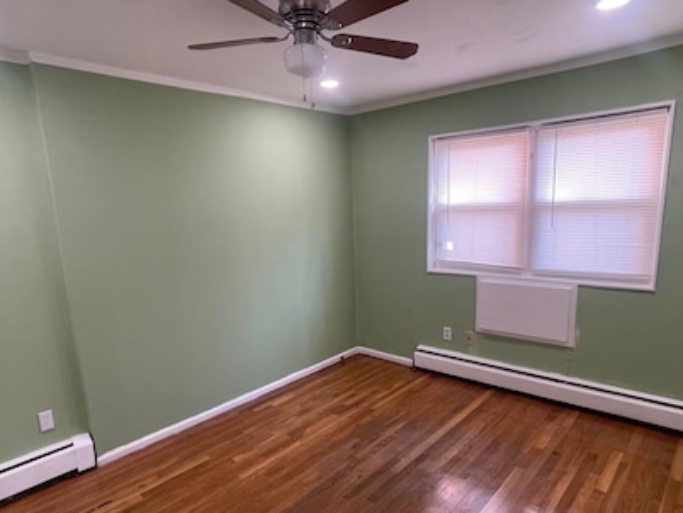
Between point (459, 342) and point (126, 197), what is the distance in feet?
9.14

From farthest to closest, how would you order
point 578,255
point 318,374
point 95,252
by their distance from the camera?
point 318,374, point 578,255, point 95,252

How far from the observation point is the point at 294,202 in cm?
366

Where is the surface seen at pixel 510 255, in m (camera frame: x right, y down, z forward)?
(1.31, 0.01, 3.38)

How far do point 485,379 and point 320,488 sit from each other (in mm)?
1782

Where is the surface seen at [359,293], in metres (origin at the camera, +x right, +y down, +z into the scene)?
(0.17, 0.39, 4.32)

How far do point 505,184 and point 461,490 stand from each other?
223 centimetres

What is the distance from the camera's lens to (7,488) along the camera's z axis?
7.15 feet

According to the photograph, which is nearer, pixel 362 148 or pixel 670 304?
pixel 670 304

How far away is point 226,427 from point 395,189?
2.44 m

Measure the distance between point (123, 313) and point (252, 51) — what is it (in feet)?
5.68

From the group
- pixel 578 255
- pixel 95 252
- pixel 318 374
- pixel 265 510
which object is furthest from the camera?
pixel 318 374

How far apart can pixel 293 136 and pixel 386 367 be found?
2231 mm

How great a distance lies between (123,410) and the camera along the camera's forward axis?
2.62 m

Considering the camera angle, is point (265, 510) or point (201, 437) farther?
point (201, 437)

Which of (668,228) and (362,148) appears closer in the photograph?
(668,228)

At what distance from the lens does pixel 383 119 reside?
3.94 m

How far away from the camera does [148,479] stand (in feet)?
7.75

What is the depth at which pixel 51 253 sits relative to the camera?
240 cm

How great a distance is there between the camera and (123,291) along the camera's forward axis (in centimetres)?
263

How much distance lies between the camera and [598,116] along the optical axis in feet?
9.50

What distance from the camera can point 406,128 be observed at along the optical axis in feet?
12.5

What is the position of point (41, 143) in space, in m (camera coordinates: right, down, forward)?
(-1.64, -0.60, 2.34)
